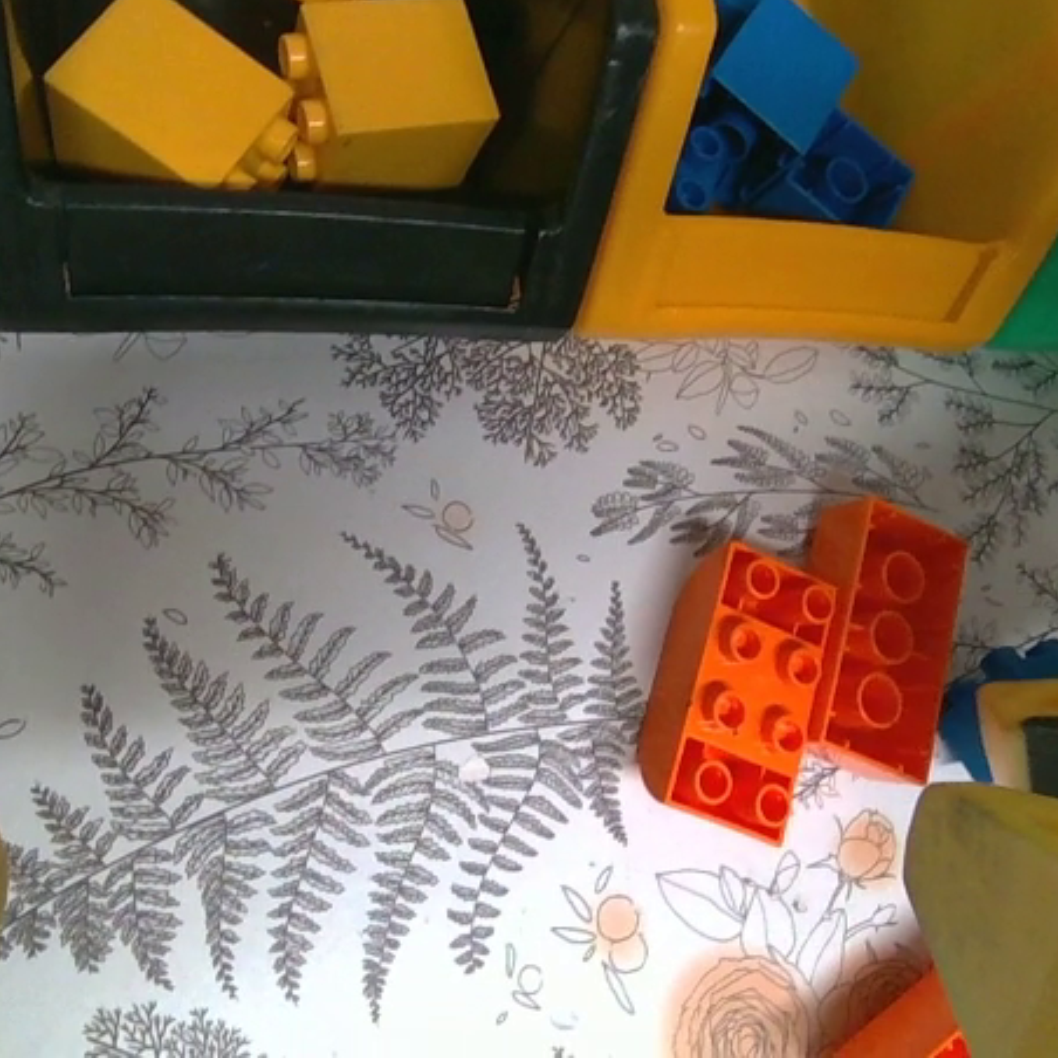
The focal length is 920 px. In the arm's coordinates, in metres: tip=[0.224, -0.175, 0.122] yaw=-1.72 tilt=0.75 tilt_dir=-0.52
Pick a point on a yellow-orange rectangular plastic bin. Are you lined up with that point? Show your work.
Yellow-orange rectangular plastic bin: pixel (998, 80)
Spot straight below the gripper: (287, 776)
Error right in the picture ≈ 0.160 m
Error up in the picture ≈ 0.164 m
Picture right, in the arm's axes = (cos(yaw), sin(yaw)) = (cos(-1.72), sin(-1.72)) = (-0.149, -0.989)
Picture up, in the arm's axes = (-sin(yaw), cos(yaw)) = (0.989, -0.149)
Move = error right × picture right + error up × picture up = 0.160 × (-0.149, -0.989) + 0.164 × (0.989, -0.149) = (0.138, -0.183) m
Target = tip + move = (0.224, -0.175) + (0.138, -0.183) = (0.362, -0.358) m
Length of the move = √(0.138² + (-0.183)²) = 0.229 m
Lined up (within 0.02 m)? 0.229 ≥ 0.02, so no
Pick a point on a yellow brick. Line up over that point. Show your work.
Yellow brick: pixel (394, 111)
Spot straight below the gripper: (287, 776)
Error right in the picture ≈ 0.013 m
Error up in the picture ≈ 0.138 m
Picture right, in the arm's axes = (cos(yaw), sin(yaw)) = (cos(-1.72), sin(-1.72)) = (-0.149, -0.989)
Picture up, in the arm's axes = (-sin(yaw), cos(yaw)) = (0.989, -0.149)
Move = error right × picture right + error up × picture up = 0.013 × (-0.149, -0.989) + 0.138 × (0.989, -0.149) = (0.135, -0.033) m
Target = tip + move = (0.224, -0.175) + (0.135, -0.033) = (0.359, -0.208) m
Length of the move = √(0.135² + (-0.033)²) = 0.139 m
Lined up to begin with (within 0.02 m)? 0.139 ≥ 0.02, so no
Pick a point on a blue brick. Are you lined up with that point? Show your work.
Blue brick: pixel (785, 64)
Spot straight below the gripper: (287, 776)
Error right in the picture ≈ 0.115 m
Error up in the picture ≈ 0.172 m
Picture right, in the arm's axes = (cos(yaw), sin(yaw)) = (cos(-1.72), sin(-1.72)) = (-0.149, -0.989)
Picture up, in the arm's axes = (-sin(yaw), cos(yaw)) = (0.989, -0.149)
Move = error right × picture right + error up × picture up = 0.115 × (-0.149, -0.989) + 0.172 × (0.989, -0.149) = (0.153, -0.139) m
Target = tip + move = (0.224, -0.175) + (0.153, -0.139) = (0.377, -0.314) m
Length of the move = √(0.153² + (-0.139)²) = 0.207 m
Lined up (within 0.02 m)? 0.207 ≥ 0.02, so no
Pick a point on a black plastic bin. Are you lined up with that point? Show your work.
Black plastic bin: pixel (488, 256)
Spot straight below the gripper: (287, 776)
Error right in the picture ≈ 0.031 m
Error up in the picture ≈ 0.104 m
Picture right, in the arm's axes = (cos(yaw), sin(yaw)) = (cos(-1.72), sin(-1.72)) = (-0.149, -0.989)
Picture up, in the arm's axes = (-sin(yaw), cos(yaw)) = (0.989, -0.149)
Move = error right × picture right + error up × picture up = 0.031 × (-0.149, -0.989) + 0.104 × (0.989, -0.149) = (0.098, -0.046) m
Target = tip + move = (0.224, -0.175) + (0.098, -0.046) = (0.322, -0.221) m
Length of the move = √(0.098² + (-0.046)²) = 0.108 m
Lined up (within 0.02 m)? 0.108 ≥ 0.02, so no
